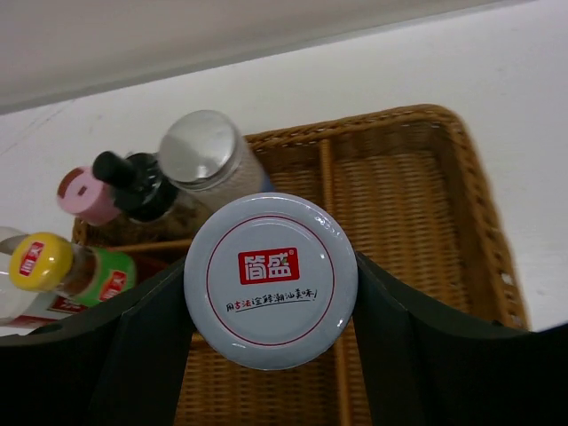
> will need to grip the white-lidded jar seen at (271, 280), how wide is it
6.0 centimetres
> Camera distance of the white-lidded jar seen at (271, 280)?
12.2 centimetres
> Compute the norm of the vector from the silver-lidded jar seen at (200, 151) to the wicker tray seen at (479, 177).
21.7 centimetres
